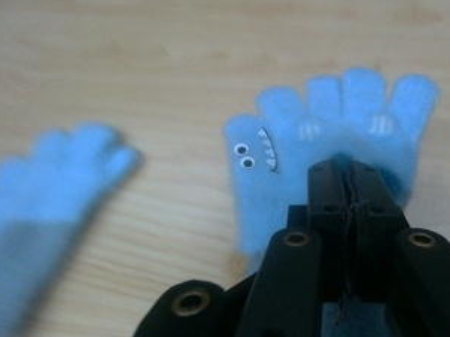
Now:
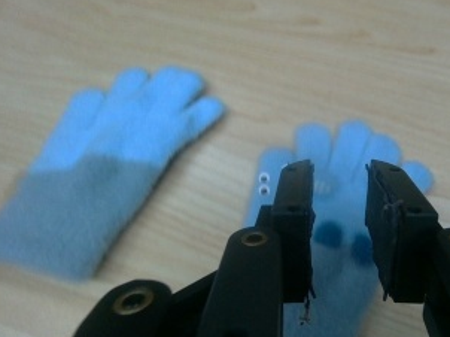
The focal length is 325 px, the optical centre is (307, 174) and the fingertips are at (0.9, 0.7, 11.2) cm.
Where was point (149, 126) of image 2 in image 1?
[66, 183]
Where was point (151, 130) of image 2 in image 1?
[67, 187]
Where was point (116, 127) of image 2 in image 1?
[36, 190]
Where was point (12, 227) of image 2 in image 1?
out of view
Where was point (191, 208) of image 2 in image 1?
[113, 254]
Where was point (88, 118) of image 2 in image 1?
[11, 185]
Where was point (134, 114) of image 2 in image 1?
[53, 174]
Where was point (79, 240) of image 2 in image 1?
out of view
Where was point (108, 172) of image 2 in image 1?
[27, 235]
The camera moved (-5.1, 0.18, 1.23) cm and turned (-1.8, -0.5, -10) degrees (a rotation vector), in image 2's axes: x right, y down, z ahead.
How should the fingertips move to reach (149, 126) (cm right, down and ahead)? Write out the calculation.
In image 1: (66, 183)
Lens distortion: small
With the camera's turn undone = (66, 183) rotated by (1.8, 0.5, 10) degrees = (73, 131)
Parallax in x = 73 − 149 = -76 px
Pixels from centre = 73 − 307 = -234 px
Depth = (focal length × move right − pixels from centre × move ahead) ÷ parallax = (325 × (-5.1) − (-234) × 1.23) ÷ (-76) = (-1657.5 − (-287.82)) ÷ (-76) = -1369.68 ÷ (-76) = 18.0 cm
Right of the camera = (x − centre x) × depth ÷ focal length = (149 − 307) × 18.0 ÷ 325 = -8.8 cm
Down from the camera = (y − centre y) × depth ÷ focal length = (126 − 174) × 18.0 ÷ 325 = -2.7 cm
From the fingertips = (right, down, depth) − fingertips = (-8.8, -2.7, 18.0) − (0.9, 0.7, 11.2) = (-9.7, -3.4, 6.8) cm
Is that point where the fingertips would close? no
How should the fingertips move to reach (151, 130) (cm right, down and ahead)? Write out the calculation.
In image 1: (67, 187)
Lens distortion: small
With the camera's turn undone = (67, 187) rotated by (1.8, 0.5, 10) degrees = (73, 135)
Parallax in x = 73 − 151 = -78 px
Pixels from centre = 73 − 307 = -234 px
Depth = (focal length × move right − pixels from centre × move ahead) ÷ parallax = (325 × (-5.1) − (-234) × 1.23) ÷ (-78) = (-1657.5 − (-287.82)) ÷ (-78) = -1369.68 ÷ (-78) = 17.6 cm
Right of the camera = (x − centre x) × depth ÷ focal length = (151 − 307) × 17.6 ÷ 325 = -8.4 cm
Down from the camera = (y − centre y) × depth ÷ focal length = (130 − 174) × 17.6 ÷ 325 = -2.4 cm
From the fingertips = (right, down, depth) − fingertips = (-8.4, -2.4, 17.6) − (0.9, 0.7, 11.2) = (-9.3, -3.1, 6.4) cm
Is that point where the fingertips would close? no
